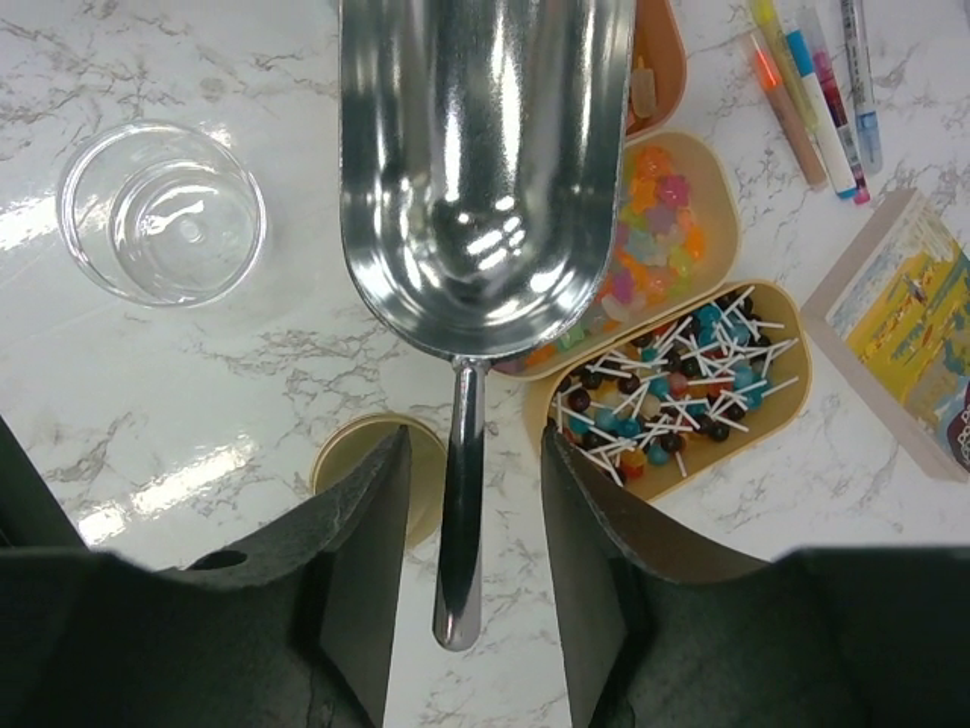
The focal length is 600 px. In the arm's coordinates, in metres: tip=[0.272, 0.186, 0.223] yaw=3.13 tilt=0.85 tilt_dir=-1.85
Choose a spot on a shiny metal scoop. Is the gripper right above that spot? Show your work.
Shiny metal scoop: at (482, 106)
Where the gripper would land: (373, 380)
Offset right in the picture ≈ -0.005 m, after correcting for the viewing angle (in raw pixels, the point is right of the landing spot)
Offset up in the picture ≈ 0.075 m
Picture right, in the arm's axes = (cos(yaw), sin(yaw)) = (cos(3.13), sin(3.13)) = (-1.000, 0.012)
Picture up, in the arm's axes = (-sin(yaw), cos(yaw)) = (-0.012, -1.000)
Move = offset right × picture right + offset up × picture up = -0.005 × (-1.000, 0.012) + 0.075 × (-0.012, -1.000) = (0.004, -0.075) m
Goal = tip + move = (0.272, 0.186) + (0.004, -0.075) = (0.276, 0.111) m
Length of the move = √(0.004² + (-0.075)²) = 0.075 m
Lined up (within 0.02 m)? 0.075 ≥ 0.02, so no
